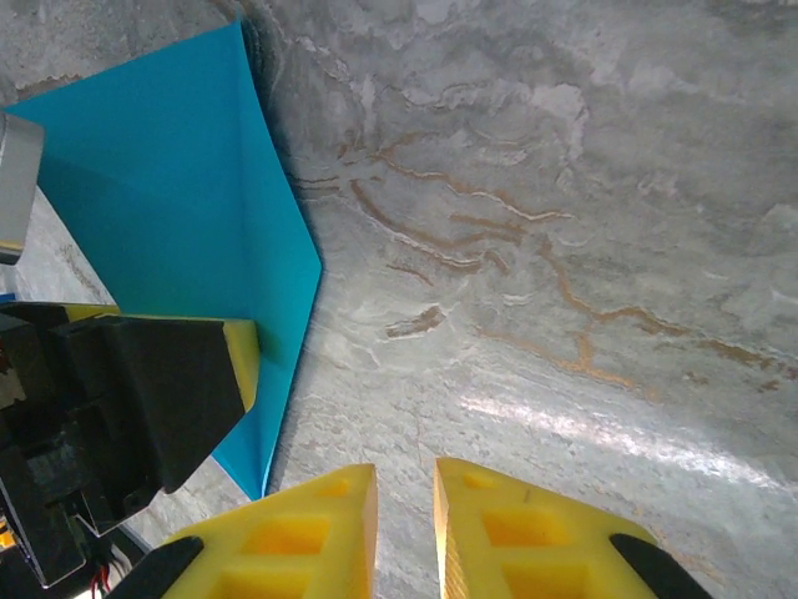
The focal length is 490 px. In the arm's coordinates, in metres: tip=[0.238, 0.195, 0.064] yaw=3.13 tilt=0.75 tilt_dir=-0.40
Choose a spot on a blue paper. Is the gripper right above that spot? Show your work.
Blue paper: pixel (162, 175)
Spot straight below the gripper: (529, 403)
Gap right in the image: about -0.132 m
Gap up in the image: about 0.066 m
Image right, in the arm's axes = (cos(yaw), sin(yaw)) = (cos(3.13), sin(3.13)) = (-1.000, 0.012)
Image up, in the arm's axes = (-sin(yaw), cos(yaw)) = (-0.012, -1.000)
Move = gap right * image right + gap up * image up = -0.132 * (-1.000, 0.012) + 0.066 * (-0.012, -1.000) = (0.131, -0.068) m
New position = tip + move = (0.238, 0.195) + (0.131, -0.068) = (0.369, 0.127) m
Length of the move = sqrt(0.131^2 + (-0.068)^2) = 0.148 m
Lined up (within 0.02 m)? 0.148 >= 0.02, so no
